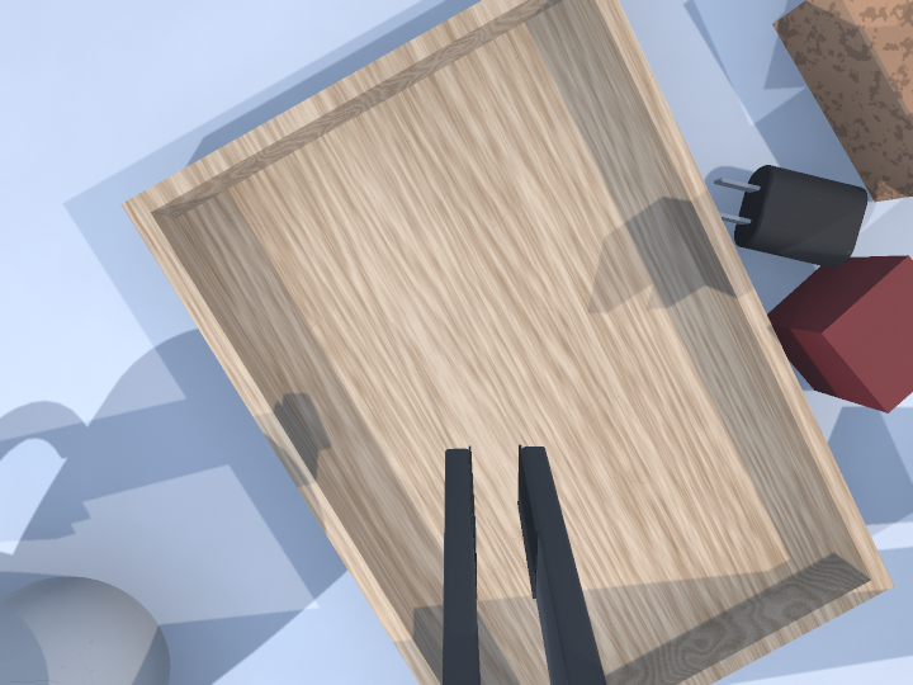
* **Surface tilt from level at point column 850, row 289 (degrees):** 90°
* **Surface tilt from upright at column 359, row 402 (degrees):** 90°
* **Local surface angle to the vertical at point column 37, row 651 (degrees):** 4°
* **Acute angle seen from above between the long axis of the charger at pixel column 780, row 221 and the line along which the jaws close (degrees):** 14°
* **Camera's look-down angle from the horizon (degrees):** 82°
